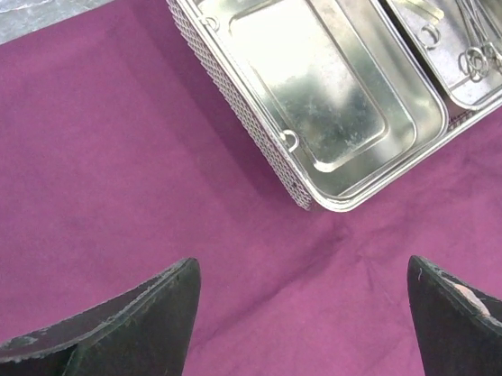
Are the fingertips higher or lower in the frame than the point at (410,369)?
higher
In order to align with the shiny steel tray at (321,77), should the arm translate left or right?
right
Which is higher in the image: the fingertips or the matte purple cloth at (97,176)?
the matte purple cloth at (97,176)
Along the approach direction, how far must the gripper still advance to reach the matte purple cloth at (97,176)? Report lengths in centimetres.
15.2 cm
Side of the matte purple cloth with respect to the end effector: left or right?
left
